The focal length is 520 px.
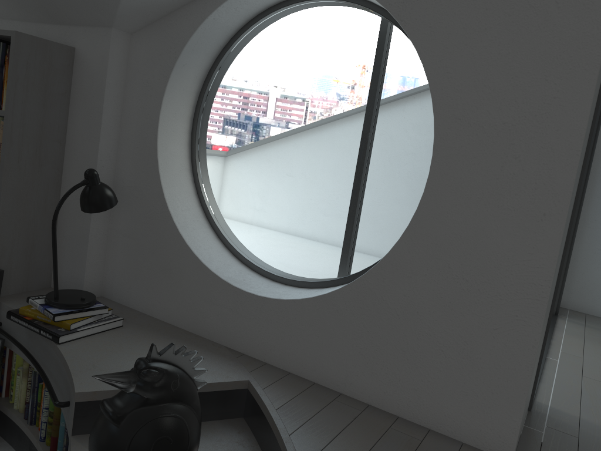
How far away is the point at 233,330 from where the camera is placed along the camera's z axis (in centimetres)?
254

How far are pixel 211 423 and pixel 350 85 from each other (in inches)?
1278

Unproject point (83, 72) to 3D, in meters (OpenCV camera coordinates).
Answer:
(-1.18, -0.74, 2.82)

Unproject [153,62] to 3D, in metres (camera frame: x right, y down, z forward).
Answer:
(-0.78, -0.78, 2.74)

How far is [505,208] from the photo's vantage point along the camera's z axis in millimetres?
1912

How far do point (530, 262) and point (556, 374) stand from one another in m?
1.39

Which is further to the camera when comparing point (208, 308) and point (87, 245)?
point (87, 245)

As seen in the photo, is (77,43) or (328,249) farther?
(328,249)

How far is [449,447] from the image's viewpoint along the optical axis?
6.43 ft

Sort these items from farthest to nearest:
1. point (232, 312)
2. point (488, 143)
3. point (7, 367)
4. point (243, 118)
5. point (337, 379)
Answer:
point (243, 118), point (7, 367), point (232, 312), point (337, 379), point (488, 143)

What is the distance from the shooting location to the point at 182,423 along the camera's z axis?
1510 mm

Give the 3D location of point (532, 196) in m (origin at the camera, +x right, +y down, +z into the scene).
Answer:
(0.83, -0.05, 1.87)

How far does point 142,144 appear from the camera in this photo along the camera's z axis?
2.80 m

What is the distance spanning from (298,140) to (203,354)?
20.7 m

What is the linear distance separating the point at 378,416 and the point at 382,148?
37.8 m

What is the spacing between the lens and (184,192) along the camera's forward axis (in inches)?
113

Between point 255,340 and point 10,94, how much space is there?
1.71 metres

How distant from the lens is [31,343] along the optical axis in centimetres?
250

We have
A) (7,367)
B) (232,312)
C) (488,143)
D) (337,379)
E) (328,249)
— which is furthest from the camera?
(328,249)

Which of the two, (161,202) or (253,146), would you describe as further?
(253,146)

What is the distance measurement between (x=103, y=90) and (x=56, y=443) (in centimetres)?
173

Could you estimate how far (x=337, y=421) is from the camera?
202cm

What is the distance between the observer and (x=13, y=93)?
8.51ft
